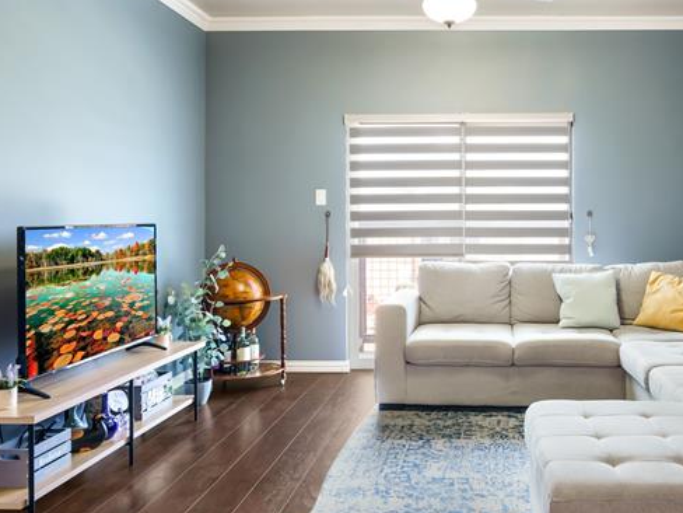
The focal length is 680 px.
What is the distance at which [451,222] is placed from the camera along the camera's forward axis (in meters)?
5.11

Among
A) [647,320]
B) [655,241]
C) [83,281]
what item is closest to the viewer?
[83,281]

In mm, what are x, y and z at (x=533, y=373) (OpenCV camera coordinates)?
(1129, 685, 3884)

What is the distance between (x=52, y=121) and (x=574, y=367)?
9.87 ft

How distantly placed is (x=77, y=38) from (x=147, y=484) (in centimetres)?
228

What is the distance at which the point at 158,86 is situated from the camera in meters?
4.75

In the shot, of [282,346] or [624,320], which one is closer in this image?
[624,320]

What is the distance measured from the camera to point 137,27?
4.47 meters

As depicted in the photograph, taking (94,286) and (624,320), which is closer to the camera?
(94,286)

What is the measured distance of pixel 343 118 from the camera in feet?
17.2

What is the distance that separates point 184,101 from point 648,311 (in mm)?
3490

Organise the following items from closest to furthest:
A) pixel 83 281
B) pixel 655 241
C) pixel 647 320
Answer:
1. pixel 83 281
2. pixel 647 320
3. pixel 655 241

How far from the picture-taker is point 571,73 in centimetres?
484

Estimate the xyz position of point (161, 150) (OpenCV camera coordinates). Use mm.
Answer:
(-1123, -697, 4800)

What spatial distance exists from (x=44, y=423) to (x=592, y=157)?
3.76m

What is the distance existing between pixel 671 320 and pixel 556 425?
79.6 inches

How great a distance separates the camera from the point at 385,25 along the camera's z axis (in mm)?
5093

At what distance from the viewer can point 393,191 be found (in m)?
5.21

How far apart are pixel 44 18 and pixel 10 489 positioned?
2137mm

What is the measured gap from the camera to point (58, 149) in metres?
3.73

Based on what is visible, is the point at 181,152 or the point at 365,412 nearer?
the point at 365,412

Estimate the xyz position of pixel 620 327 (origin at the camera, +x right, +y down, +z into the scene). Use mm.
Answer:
(1769, 453, 4101)

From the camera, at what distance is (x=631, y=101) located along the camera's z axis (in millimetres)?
4754
